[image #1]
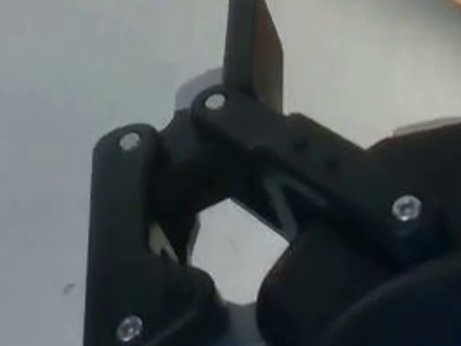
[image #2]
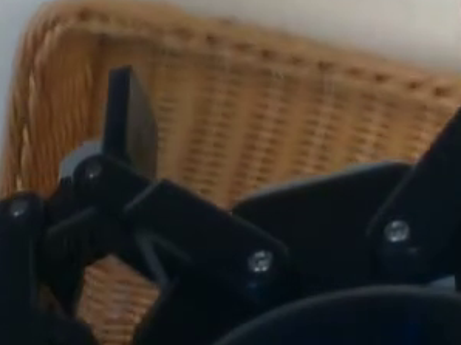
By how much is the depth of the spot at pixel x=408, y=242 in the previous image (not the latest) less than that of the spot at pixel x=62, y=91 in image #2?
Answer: 11.1 inches
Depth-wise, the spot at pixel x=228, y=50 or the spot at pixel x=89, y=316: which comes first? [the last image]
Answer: The spot at pixel x=228, y=50
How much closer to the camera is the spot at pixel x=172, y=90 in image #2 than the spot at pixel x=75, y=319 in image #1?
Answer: 3.4 inches
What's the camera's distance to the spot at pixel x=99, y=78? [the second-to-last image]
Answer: 18.2 inches
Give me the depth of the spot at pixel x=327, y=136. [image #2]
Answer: 18.3 inches
